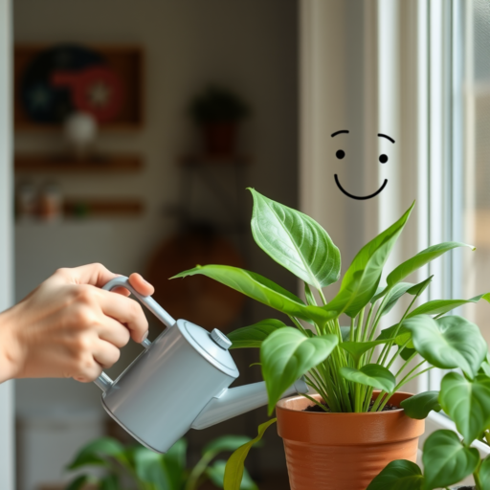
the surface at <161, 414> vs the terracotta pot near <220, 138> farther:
the terracotta pot near <220, 138>
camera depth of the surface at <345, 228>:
1970 mm
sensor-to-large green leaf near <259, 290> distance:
1061 mm
